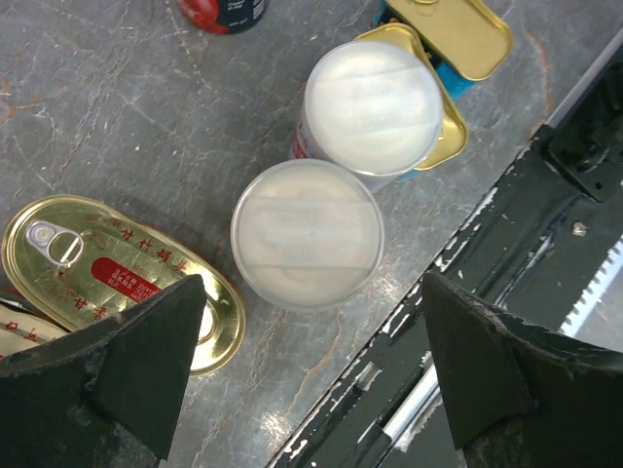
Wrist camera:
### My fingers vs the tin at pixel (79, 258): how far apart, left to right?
Close to 5.4in to the left.

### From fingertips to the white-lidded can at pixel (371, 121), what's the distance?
It measures 3.0in.

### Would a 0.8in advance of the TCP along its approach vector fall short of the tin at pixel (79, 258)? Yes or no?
yes

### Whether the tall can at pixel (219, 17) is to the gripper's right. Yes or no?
no

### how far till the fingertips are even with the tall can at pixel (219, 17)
Around 8.2in forward.

